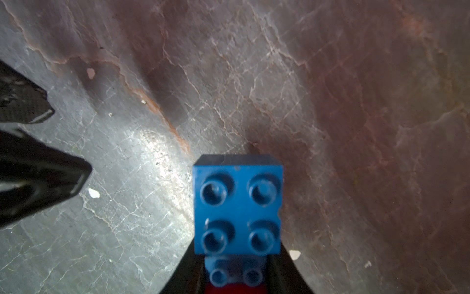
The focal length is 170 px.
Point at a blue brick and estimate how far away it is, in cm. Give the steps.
Location: (237, 183)
Edge pixels: (194, 205), (280, 205)
Size in the image = 280 - 194 = 86 px
Actual size: about 3.1 cm
Distance = focal length * actual size / size in the image = 170 * 3.1 / 86 = 6.1 cm
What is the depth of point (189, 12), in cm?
10.4
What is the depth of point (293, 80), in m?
0.111
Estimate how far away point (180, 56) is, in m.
0.108
